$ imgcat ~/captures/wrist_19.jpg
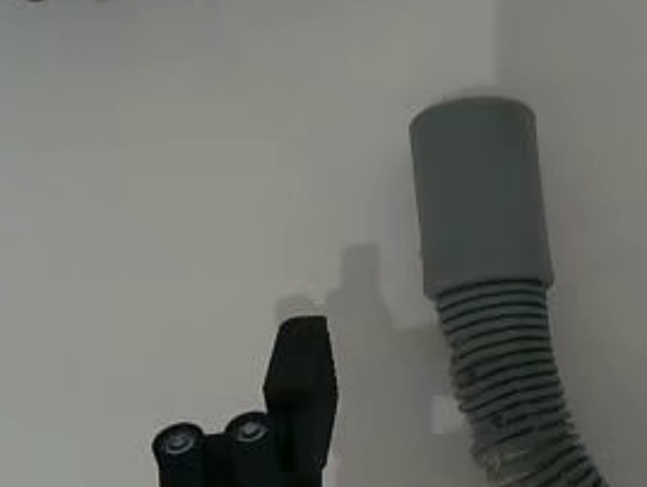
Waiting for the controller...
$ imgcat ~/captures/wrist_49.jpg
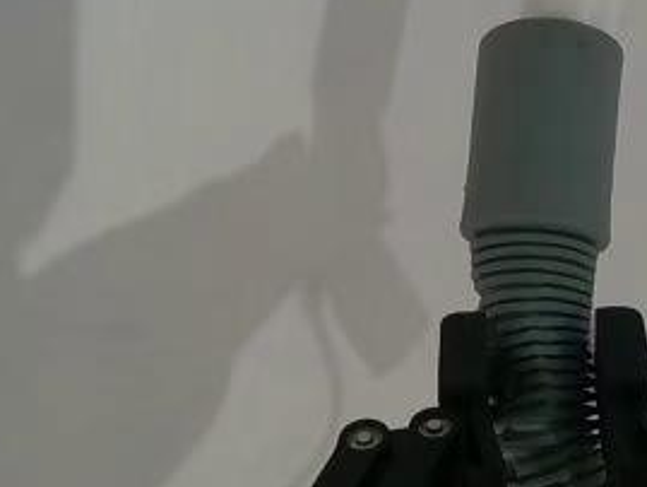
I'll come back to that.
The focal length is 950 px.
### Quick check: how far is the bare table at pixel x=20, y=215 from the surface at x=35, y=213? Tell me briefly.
It comes to 0.3 centimeters.

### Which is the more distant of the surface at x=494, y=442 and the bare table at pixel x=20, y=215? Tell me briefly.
Probably the bare table at pixel x=20, y=215.

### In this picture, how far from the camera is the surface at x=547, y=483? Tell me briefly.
15.6 centimeters from the camera.

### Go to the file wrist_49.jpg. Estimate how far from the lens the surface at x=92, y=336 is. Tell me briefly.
22.9 centimeters, roughly.

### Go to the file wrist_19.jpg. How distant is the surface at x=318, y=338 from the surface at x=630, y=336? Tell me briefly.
Just about 7.6 centimeters.

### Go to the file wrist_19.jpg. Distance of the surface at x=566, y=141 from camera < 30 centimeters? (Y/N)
Y

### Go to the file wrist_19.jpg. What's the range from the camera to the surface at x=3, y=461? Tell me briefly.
21.2 centimeters or so.

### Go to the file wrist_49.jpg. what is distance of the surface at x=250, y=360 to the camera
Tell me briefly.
Looks like 25.0 centimeters.

